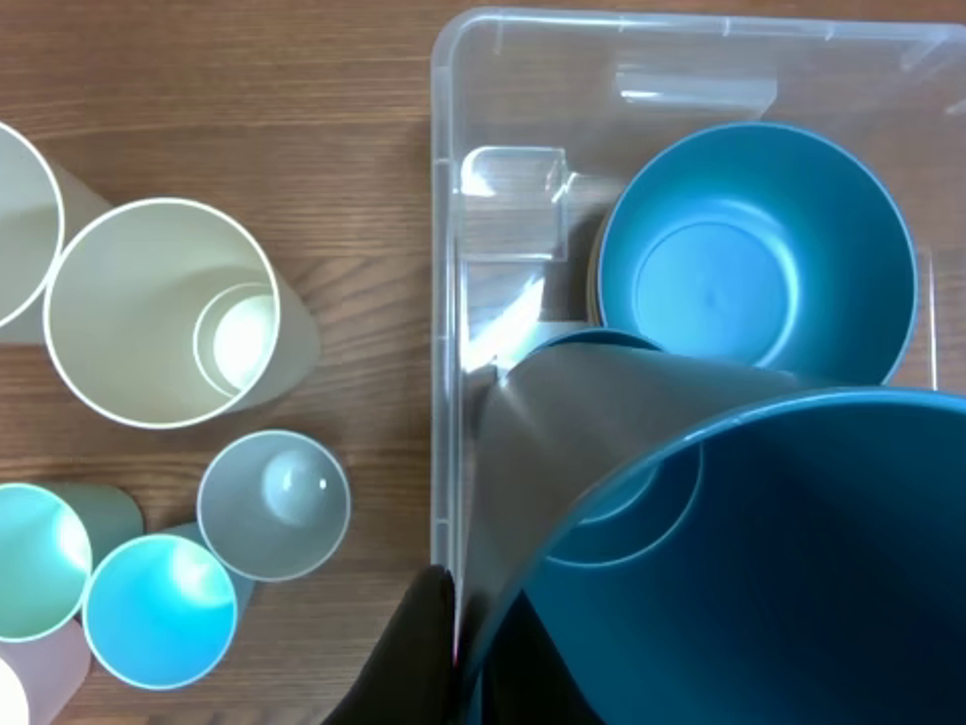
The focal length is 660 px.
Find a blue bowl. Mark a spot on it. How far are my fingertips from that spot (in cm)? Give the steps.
Where the fingertips would meet: pixel (467, 596), depth ≈ 9.5 cm
Blue bowl: pixel (755, 260), depth ≈ 39.6 cm
Ahead = object depth - fingertip depth = 39.6 - 9.5 = 30.1 cm
Right of the fingertips ≈ 17.2 cm
Down from the fingertips ≈ -9.7 cm
Total distance = √(ahead² + right² + down²) = √(30.1² + 17.2² + (-9.7)²) = 36.0 cm
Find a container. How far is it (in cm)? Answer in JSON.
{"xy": [572, 91], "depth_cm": 35.5}
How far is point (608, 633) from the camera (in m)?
0.154
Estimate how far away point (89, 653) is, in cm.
40.0
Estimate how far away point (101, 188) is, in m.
0.417
